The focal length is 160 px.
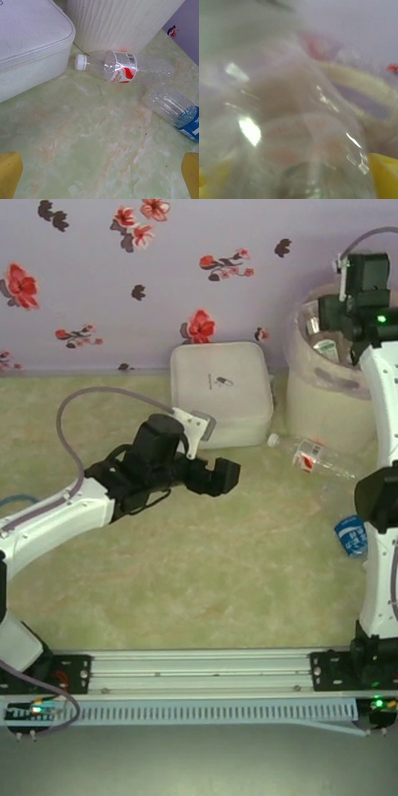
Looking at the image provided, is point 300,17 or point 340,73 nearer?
point 340,73

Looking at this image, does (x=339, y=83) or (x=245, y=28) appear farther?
(x=339, y=83)

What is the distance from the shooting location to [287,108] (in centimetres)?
12.4

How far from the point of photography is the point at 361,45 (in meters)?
0.253

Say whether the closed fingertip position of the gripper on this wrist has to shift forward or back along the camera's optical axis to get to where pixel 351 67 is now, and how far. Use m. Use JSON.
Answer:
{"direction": "forward", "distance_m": 0.084}

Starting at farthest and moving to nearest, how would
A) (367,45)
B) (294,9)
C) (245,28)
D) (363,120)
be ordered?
(367,45) → (363,120) → (294,9) → (245,28)

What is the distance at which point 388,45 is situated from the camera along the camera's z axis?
255 millimetres

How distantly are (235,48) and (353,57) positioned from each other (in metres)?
0.125

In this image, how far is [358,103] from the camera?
0.210 metres

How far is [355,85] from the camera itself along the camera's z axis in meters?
0.191

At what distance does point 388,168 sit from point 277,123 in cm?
7.1

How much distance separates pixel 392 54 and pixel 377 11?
3.80 inches

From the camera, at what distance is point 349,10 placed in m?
0.206

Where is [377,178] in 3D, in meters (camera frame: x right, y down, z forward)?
(0.039, 0.039, 0.079)

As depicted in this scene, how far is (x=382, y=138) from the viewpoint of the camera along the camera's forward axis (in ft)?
0.690

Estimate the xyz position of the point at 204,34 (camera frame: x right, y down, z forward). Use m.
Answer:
(-0.092, -0.064, 0.159)

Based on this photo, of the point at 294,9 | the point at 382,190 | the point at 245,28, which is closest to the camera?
the point at 382,190

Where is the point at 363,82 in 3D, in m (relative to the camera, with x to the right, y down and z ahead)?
(0.075, -0.019, 0.183)

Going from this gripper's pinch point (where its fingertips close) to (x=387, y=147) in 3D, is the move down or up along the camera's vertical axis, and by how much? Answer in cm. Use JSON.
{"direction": "down", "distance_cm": 2.7}

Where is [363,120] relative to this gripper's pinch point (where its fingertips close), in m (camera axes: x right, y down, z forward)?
(0.086, -0.007, 0.128)

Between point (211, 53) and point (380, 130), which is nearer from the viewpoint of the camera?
point (211, 53)

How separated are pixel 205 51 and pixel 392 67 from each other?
30.4 centimetres

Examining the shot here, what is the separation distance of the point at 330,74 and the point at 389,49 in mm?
146

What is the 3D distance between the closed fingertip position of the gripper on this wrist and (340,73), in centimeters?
12.0

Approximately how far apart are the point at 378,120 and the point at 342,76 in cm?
8.0

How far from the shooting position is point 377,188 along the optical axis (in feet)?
0.257

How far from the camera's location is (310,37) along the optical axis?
0.234 m
